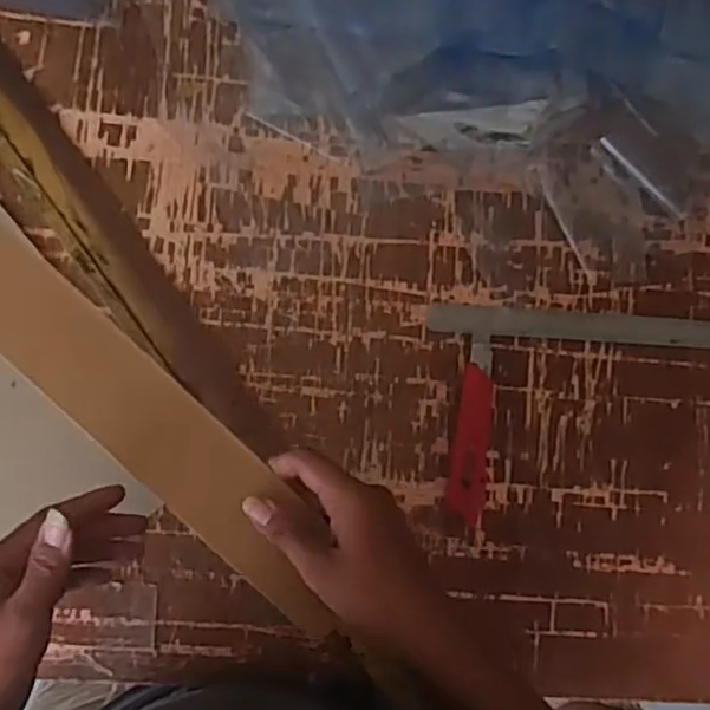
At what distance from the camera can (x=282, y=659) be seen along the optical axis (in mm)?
597

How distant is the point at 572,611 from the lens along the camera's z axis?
631 millimetres

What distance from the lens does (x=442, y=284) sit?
68.4 cm

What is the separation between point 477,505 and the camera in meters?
0.635

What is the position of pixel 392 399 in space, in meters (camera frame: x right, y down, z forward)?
(0.032, 0.044, 0.653)

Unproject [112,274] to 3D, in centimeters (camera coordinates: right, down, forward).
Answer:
(-20.9, -6.4, 64.8)

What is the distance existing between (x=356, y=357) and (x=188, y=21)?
346 mm

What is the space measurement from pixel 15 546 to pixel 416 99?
510mm

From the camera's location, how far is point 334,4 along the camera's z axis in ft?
2.380

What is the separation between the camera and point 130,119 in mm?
688

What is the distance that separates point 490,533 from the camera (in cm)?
63.6

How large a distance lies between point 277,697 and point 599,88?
597 millimetres

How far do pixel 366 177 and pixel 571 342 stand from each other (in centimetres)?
23.6

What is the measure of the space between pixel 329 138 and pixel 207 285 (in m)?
0.176

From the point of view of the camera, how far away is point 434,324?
0.673 metres

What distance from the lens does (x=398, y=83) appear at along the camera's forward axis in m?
0.715

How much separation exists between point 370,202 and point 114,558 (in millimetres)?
379

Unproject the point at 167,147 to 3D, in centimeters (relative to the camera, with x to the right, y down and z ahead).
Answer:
(-16.8, -17.9, 68.5)
